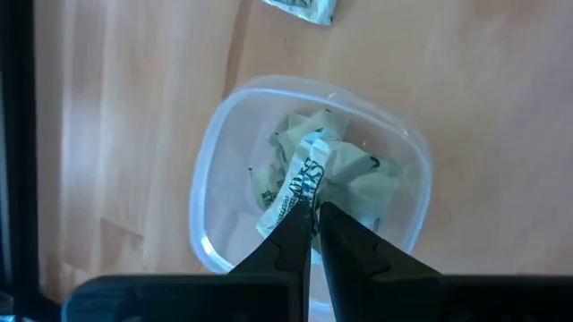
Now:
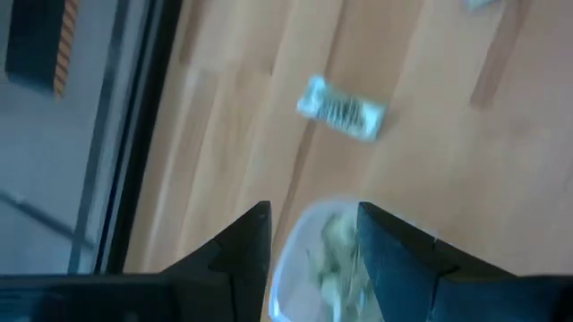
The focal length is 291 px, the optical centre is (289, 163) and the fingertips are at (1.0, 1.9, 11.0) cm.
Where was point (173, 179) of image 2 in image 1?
[75, 99]
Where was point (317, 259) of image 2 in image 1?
[262, 177]
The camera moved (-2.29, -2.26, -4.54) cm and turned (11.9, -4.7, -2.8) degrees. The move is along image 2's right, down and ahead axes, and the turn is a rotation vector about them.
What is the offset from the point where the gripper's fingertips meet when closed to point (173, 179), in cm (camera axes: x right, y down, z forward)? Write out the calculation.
Match in image 1: (75, 99)
Lens distortion: small
With the camera's turn undone = (75, 99) rotated by (-11.9, 4.7, 2.8) degrees = (116, 153)
Shift in x = 116 - 173 = -57 px
Pixels from centre = 116 - 289 = -173 px
Depth = (focal length * move right - pixels from centre * move ahead) / shift = (291 * (-2.29) - (-173) * (-4.54)) / (-57) = (-666.39 - 785.42) / (-57) = -1451.81 / (-57) = 25.5 cm
Right of the camera = (x - centre x) * depth / focal length = (173 - 289) * 25.5 / 291 = -10.2 cm
Down from the camera = (y - centre y) * depth / focal length = (179 - 163) * 25.5 / 291 = 1.4 cm
From the fingertips = (right, down, depth) - fingertips = (-10.2, 1.4, 25.5) - (1.0, 1.9, 11.0) = (-11.2, -0.5, 14.5) cm
Between the fingers? no
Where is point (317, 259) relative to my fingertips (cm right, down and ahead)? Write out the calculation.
Match in image 1: (262, 177)
Lens distortion: small
With the camera's turn undone = (262, 177) rotated by (-11.9, 4.7, 2.8) degrees = (283, 238)
Shift in x = 283 - 317 = -34 px
Pixels from centre = 283 - 289 = -6 px
Depth = (focal length * move right - pixels from centre * move ahead) / shift = (291 * (-2.29) - (-6) * (-4.54)) / (-34) = (-666.39 - 27.24) / (-34) = -693.63 / (-34) = 20.4 cm
Right of the camera = (x - centre x) * depth / focal length = (317 - 289) * 20.4 / 291 = 2.0 cm
Down from the camera = (y - centre y) * depth / focal length = (259 - 163) * 20.4 / 291 = 6.7 cm
From the fingertips = (right, down, depth) - fingertips = (2.0, 6.7, 20.4) - (1.0, 1.9, 11.0) = (1.0, 4.8, 9.4) cm
Between the fingers? no
